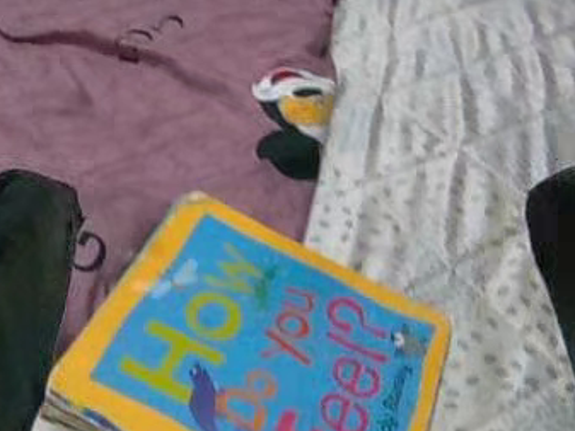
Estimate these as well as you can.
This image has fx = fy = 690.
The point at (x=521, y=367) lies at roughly 426 millimeters from the camera.
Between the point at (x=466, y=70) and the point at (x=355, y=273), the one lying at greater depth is the point at (x=466, y=70).
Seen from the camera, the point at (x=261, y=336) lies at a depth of 398 millimeters.
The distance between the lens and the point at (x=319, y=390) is 385 millimeters.
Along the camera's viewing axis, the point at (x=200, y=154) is 509 millimeters out.
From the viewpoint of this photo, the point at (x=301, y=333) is 408 millimeters away.
